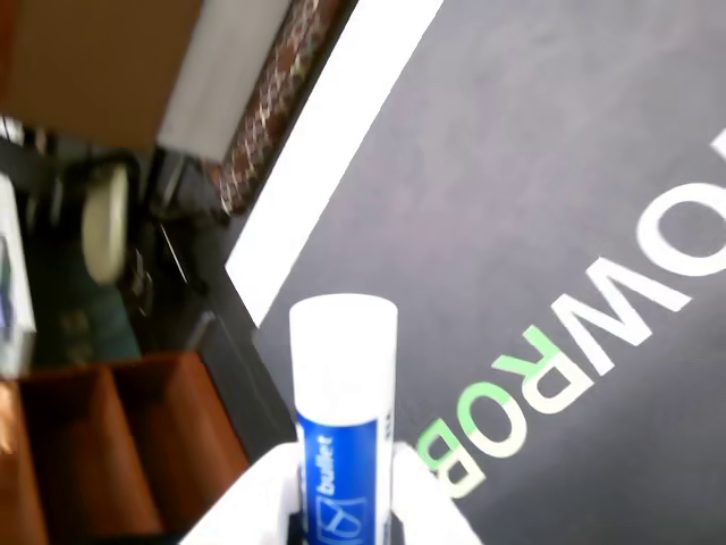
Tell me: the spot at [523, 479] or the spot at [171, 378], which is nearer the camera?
The spot at [523, 479]
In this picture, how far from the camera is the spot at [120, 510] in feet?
About 4.7 feet
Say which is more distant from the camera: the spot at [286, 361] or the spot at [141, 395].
The spot at [141, 395]
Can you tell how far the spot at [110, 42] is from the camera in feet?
About 1.7 feet
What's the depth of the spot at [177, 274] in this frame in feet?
About 7.0 feet
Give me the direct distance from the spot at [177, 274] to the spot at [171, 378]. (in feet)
About 1.8 feet
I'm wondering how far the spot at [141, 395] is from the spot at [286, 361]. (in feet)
About 6.3 feet
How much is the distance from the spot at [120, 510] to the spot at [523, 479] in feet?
About 5.6 feet
